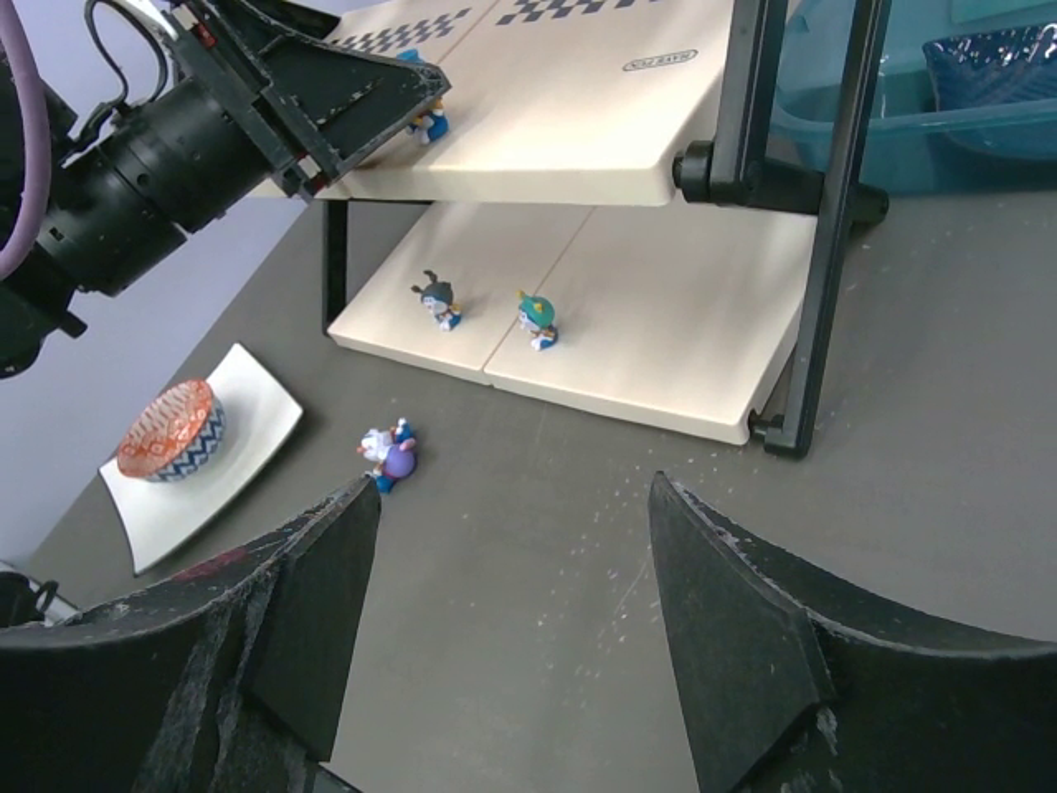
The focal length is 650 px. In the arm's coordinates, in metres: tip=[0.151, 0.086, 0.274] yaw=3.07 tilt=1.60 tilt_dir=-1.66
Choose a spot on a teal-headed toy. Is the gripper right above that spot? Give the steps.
Teal-headed toy: pixel (534, 309)
Spot straight below the gripper: (732, 756)
Gap right in the image ≈ -0.074 m
Gap up in the image ≈ 0.304 m
Image right, in the arm's axes = (cos(yaw), sin(yaw)) = (cos(3.07), sin(3.07)) = (-0.997, 0.072)
Image up, in the arm's axes = (-sin(yaw), cos(yaw)) = (-0.072, -0.997)
Move = gap right × image right + gap up × image up = -0.074 × (-0.997, 0.072) + 0.304 × (-0.072, -0.997) = (0.052, -0.308) m
New position = tip + move = (0.151, 0.086) + (0.052, -0.308) = (0.203, -0.222) m
Distance to move = √(0.052² + (-0.308)²) = 0.312 m
Lined up (within 0.02 m)? 0.312 ≥ 0.02, so no
